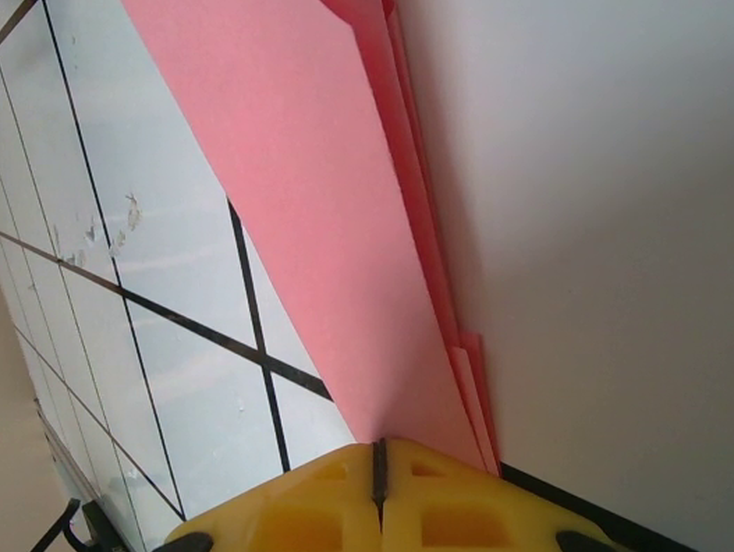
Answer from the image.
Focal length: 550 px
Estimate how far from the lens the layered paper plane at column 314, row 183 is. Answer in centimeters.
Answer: 8.5 centimetres
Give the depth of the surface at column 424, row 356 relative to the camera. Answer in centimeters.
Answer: 8.0 centimetres
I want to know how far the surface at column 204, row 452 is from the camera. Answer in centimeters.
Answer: 17.9 centimetres
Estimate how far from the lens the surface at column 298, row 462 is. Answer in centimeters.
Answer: 12.6 centimetres
